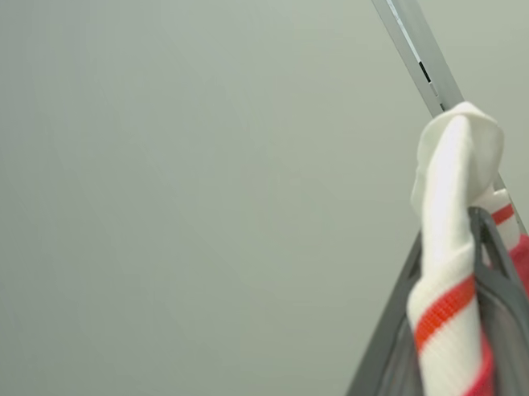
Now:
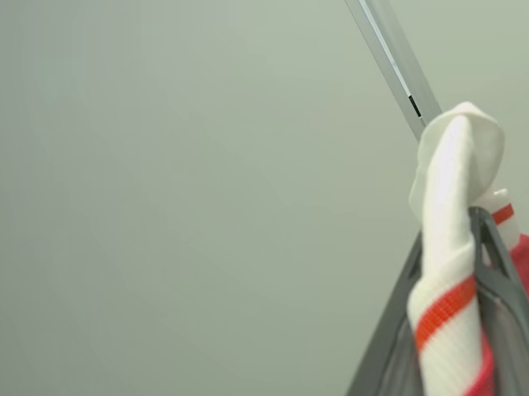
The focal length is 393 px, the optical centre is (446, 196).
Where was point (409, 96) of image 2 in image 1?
[419, 62]
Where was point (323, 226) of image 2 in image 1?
[328, 195]
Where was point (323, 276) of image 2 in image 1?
[329, 247]
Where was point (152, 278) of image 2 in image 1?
[146, 249]
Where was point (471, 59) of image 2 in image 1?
[482, 17]
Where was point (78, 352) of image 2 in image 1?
[70, 328]
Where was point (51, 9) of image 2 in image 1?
out of view
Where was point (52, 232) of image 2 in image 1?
[35, 200]
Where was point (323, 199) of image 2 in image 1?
[327, 165]
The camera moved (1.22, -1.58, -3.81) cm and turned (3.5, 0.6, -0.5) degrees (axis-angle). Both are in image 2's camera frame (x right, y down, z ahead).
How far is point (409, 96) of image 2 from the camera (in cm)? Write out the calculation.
Same point in image 1: (419, 62)
Lens distortion: small
Corrected for the turn = (419, 62) rotated by (-3.5, -0.6, 0.5) degrees = (416, 88)
Shift in y = 88 - 96 = -8 px, too small to triangulate
Depth by eye ~ 72.7 cm
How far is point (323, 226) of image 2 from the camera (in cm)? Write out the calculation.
Same point in image 1: (328, 195)
Lens distortion: small
Corrected for the turn = (328, 195) rotated by (-3.5, -0.6, 0.5) degrees = (323, 218)
Shift in y = 218 - 226 = -8 px, too small to triangulate
Depth by eye ~ 59.7 cm
